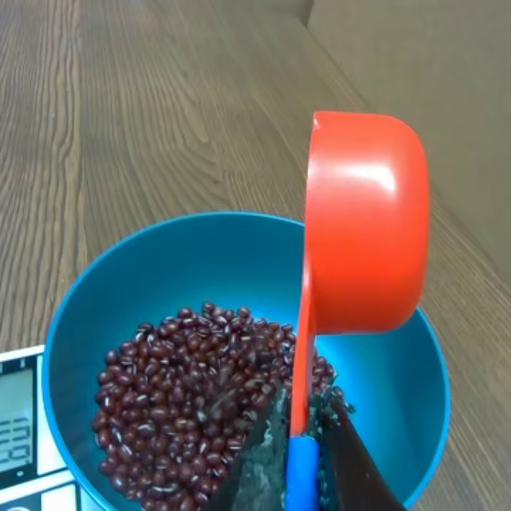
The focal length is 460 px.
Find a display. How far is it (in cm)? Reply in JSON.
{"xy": [9, 430], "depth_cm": 22.1}
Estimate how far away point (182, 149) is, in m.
0.461
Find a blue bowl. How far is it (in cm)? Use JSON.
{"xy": [220, 257], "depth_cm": 26.0}
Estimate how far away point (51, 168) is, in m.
0.388
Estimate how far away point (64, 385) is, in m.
0.177
